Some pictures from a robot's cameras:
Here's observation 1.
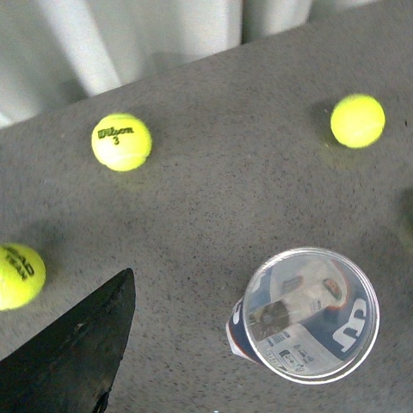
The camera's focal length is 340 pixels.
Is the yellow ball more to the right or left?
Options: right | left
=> left
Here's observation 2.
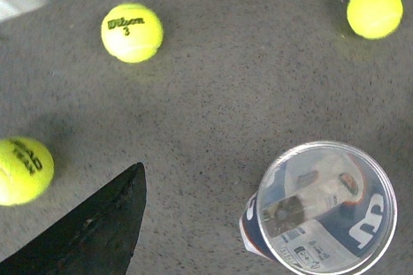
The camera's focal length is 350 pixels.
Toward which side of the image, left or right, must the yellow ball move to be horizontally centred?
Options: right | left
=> right
